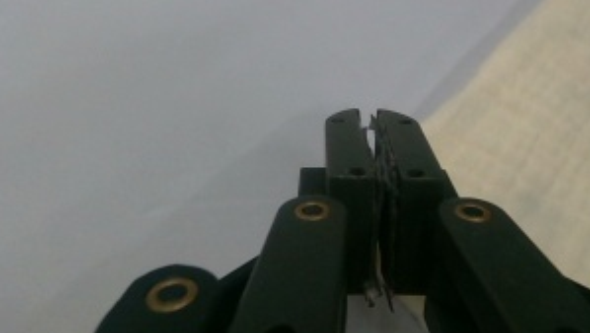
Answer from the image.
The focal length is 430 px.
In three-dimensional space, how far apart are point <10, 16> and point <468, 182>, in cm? 14 cm
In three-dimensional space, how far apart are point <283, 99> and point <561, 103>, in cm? 10 cm
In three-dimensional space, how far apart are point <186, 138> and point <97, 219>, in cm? 3 cm
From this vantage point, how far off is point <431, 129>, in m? 0.13 m
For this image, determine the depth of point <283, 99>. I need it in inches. 5 in
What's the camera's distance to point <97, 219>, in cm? 11 cm
